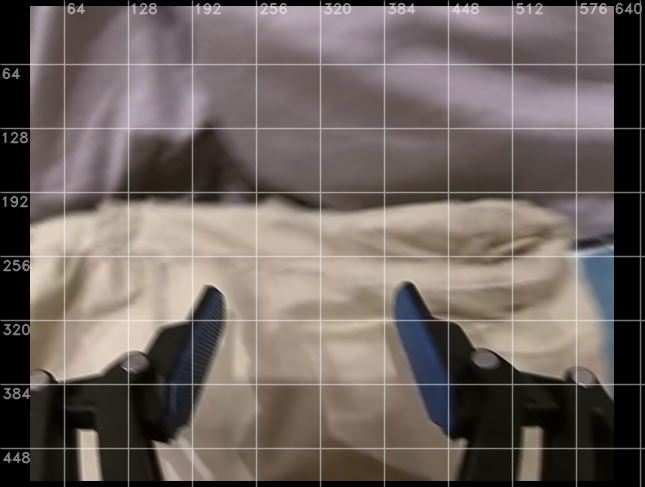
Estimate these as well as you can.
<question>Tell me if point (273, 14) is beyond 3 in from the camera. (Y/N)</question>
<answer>Y</answer>
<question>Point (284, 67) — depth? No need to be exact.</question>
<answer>7 in</answer>
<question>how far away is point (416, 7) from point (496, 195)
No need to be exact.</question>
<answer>5 in</answer>
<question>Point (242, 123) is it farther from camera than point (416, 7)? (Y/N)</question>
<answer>Y</answer>
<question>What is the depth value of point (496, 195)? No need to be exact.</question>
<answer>9 in</answer>
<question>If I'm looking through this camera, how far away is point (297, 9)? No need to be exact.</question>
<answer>6 in</answer>
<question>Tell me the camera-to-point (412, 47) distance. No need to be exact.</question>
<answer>6 in</answer>
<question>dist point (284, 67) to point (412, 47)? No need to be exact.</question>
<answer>3 in</answer>
